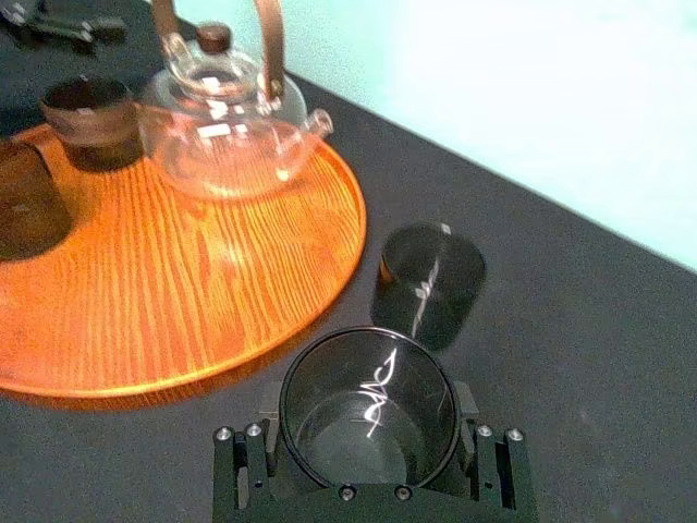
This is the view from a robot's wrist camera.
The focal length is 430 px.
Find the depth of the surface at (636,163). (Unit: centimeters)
36.5 cm.
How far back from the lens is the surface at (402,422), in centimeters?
19.1 cm.
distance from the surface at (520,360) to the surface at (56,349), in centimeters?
29.3 cm.
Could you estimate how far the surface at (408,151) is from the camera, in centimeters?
45.6 cm.
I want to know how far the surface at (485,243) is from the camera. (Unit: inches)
14.3 in.
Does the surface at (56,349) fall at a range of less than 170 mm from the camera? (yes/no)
No.
